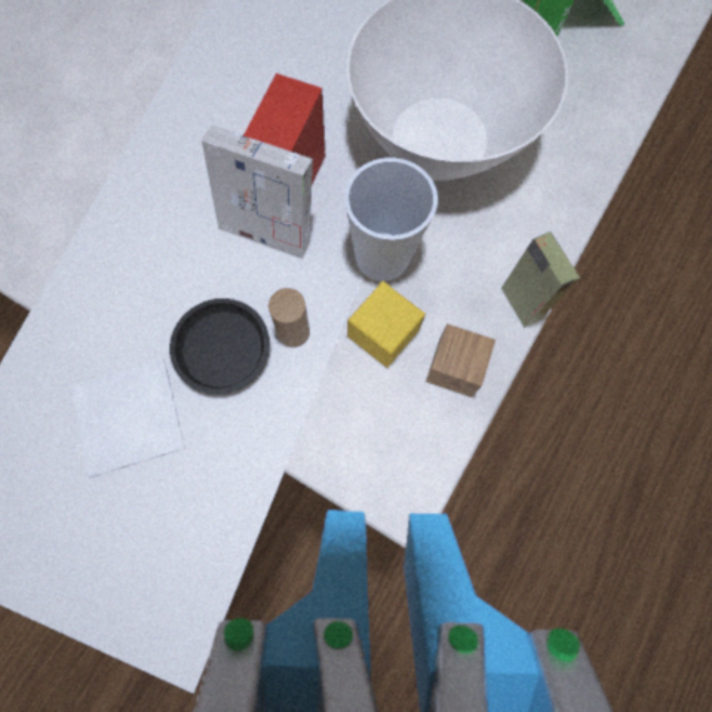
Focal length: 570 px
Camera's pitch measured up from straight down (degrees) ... 17
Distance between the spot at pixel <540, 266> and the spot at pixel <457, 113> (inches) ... 8
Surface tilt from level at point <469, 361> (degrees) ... 0
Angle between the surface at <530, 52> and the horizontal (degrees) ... 68
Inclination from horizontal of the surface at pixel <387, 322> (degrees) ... 0
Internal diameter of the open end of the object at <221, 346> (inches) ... 3
